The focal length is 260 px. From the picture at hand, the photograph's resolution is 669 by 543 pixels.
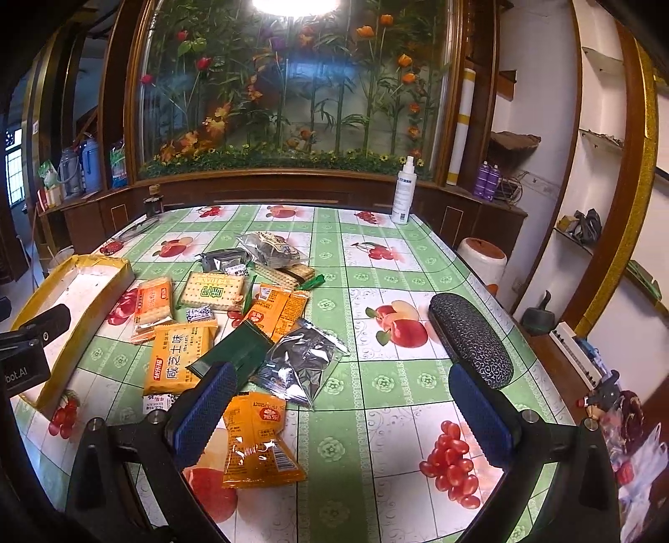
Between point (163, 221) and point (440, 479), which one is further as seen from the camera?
point (163, 221)

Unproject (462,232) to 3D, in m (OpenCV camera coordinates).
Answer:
(0.693, -0.318, 1.342)

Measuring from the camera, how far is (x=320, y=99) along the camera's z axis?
105.8 cm

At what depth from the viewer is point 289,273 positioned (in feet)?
1.17

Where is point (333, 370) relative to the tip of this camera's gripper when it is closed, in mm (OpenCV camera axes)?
(-9, 49, 126)

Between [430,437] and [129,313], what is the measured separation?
402 millimetres

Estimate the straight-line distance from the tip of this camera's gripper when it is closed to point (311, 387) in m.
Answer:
0.11

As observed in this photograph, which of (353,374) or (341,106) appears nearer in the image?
(353,374)

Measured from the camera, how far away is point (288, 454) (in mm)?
169

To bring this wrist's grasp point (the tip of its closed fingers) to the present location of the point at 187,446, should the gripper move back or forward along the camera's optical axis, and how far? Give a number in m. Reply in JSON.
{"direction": "back", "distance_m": 0.071}

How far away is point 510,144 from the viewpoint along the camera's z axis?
1.08 metres

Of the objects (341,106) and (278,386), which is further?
(341,106)

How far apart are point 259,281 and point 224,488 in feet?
0.93

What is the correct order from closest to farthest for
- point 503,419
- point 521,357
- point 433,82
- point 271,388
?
1. point 503,419
2. point 271,388
3. point 521,357
4. point 433,82

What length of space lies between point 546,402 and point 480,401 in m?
0.21

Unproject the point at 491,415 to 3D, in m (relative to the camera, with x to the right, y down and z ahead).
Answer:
(0.049, 0.042, 0.066)

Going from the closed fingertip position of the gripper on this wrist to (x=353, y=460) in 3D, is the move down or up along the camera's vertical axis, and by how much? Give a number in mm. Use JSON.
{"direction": "down", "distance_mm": 105}

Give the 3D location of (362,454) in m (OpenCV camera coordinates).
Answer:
(0.017, 0.139, 0.182)

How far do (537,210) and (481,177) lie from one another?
0.42 m

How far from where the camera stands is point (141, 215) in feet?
1.82

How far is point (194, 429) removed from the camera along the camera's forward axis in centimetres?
6.5

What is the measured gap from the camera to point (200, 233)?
491 mm

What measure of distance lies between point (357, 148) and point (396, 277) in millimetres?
1102

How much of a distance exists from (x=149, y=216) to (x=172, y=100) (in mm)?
976

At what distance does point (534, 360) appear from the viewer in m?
0.22

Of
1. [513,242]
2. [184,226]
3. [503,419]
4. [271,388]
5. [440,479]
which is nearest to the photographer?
[503,419]

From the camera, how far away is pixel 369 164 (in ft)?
4.15
